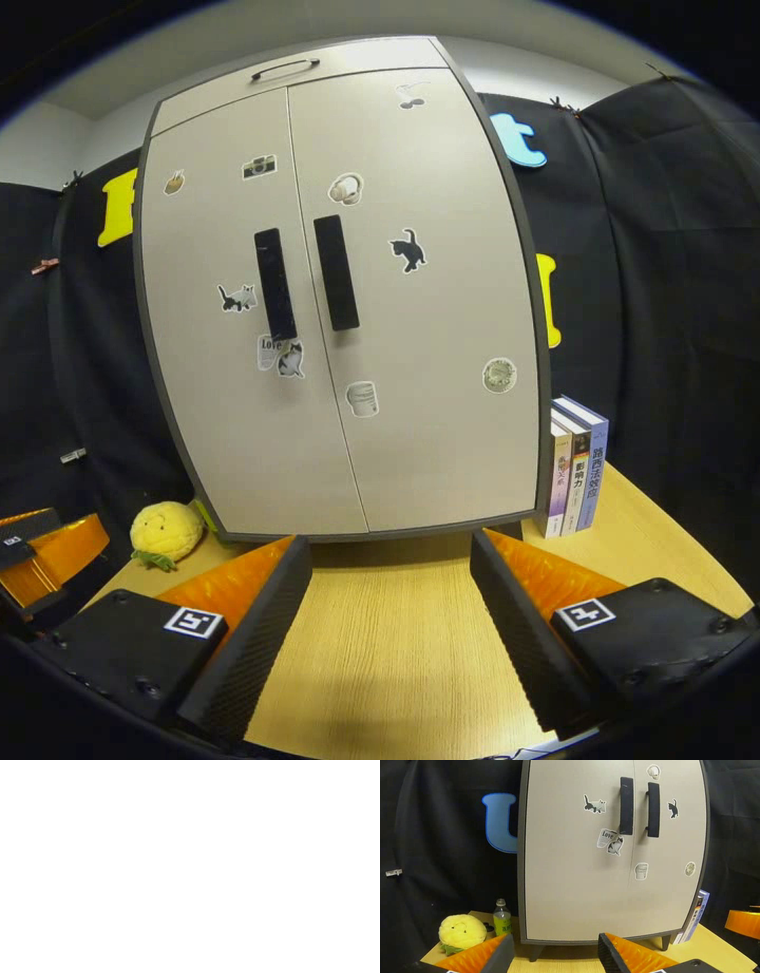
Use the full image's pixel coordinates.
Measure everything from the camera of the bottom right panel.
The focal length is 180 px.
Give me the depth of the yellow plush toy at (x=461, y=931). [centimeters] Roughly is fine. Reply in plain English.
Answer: The distance from the camera to the yellow plush toy at (x=461, y=931) is 45 cm.
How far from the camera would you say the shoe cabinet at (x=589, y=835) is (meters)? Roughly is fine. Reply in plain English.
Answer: The shoe cabinet at (x=589, y=835) appears at a camera distance of 0.36 m.
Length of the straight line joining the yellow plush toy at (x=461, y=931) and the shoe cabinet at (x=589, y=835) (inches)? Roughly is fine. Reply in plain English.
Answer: A straight line from the yellow plush toy at (x=461, y=931) to the shoe cabinet at (x=589, y=835) would be 20 in long.
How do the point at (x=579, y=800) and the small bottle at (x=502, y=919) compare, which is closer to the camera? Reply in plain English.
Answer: From the camera's viewpoint, the closer of the point at (x=579, y=800) and the small bottle at (x=502, y=919) is the point at (x=579, y=800).
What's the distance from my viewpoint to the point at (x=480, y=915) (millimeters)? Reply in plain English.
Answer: Looking through the camera, the point at (x=480, y=915) is about 745 mm away.
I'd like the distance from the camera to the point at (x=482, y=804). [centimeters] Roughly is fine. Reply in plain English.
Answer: The point at (x=482, y=804) sits 68 cm from the camera.
